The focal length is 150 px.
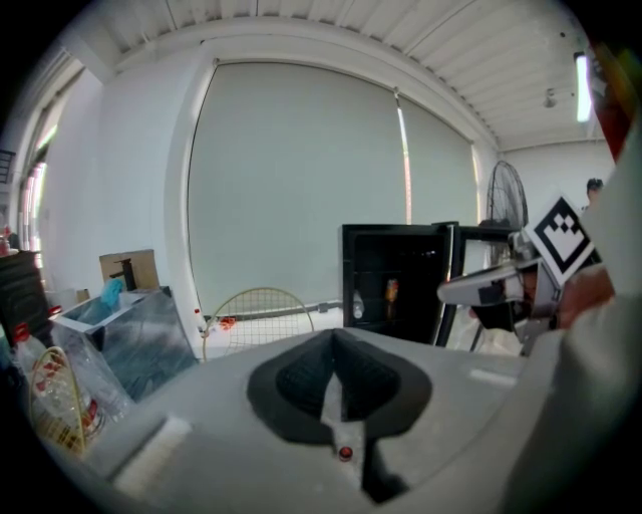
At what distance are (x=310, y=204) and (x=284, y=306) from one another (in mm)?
774

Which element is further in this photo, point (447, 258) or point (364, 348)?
point (447, 258)

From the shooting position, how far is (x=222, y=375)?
0.048 metres

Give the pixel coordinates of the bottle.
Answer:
(357,304)

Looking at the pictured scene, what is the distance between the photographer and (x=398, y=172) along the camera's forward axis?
45.94 inches

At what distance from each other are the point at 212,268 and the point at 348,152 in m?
1.286

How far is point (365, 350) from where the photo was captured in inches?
2.94

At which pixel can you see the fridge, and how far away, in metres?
(401, 287), 0.740 metres

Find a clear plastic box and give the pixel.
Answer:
[131, 336]

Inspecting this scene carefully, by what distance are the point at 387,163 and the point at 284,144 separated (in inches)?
33.01

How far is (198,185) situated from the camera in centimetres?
75.6

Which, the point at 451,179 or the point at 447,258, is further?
the point at 451,179

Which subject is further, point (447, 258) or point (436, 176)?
point (436, 176)

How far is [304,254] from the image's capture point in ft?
3.466

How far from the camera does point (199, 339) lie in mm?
736

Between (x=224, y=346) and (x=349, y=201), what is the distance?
4.404ft

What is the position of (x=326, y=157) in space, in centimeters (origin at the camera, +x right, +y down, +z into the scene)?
(-1.2, -69.8, 97.7)

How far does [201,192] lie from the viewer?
77.2 cm

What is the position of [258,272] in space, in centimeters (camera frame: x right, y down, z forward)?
(-47.9, 12.5, 98.0)

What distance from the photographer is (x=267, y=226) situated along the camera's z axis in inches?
37.26
